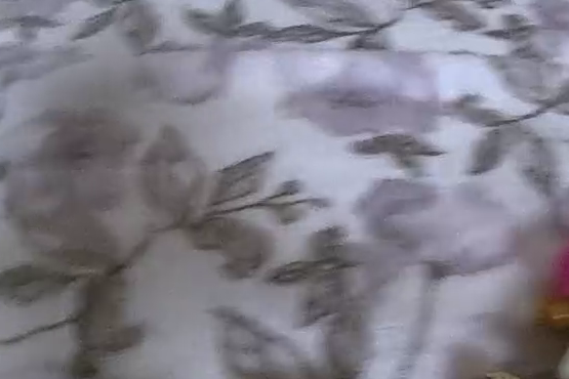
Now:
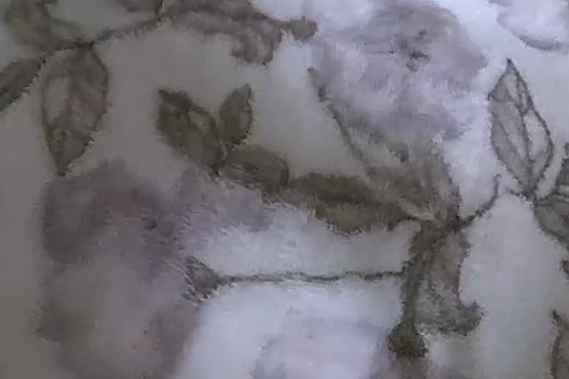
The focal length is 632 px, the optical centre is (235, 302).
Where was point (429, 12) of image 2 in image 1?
[87, 120]
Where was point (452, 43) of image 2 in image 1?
[106, 136]
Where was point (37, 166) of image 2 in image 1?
out of view
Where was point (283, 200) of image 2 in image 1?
out of view
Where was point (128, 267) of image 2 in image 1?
out of view
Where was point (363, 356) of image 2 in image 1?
out of view
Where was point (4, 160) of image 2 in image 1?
out of view
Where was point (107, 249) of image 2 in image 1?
out of view
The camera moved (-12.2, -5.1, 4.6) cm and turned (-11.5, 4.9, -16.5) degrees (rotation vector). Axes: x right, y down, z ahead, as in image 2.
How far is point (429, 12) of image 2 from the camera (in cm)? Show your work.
Same point in image 1: (87, 120)
Lens distortion: too large to triangulate
Depth by eye: about 19.9 cm
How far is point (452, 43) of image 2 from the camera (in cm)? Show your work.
Same point in image 1: (106, 136)
Lens distortion: too large to triangulate
Depth by eye: about 19.8 cm
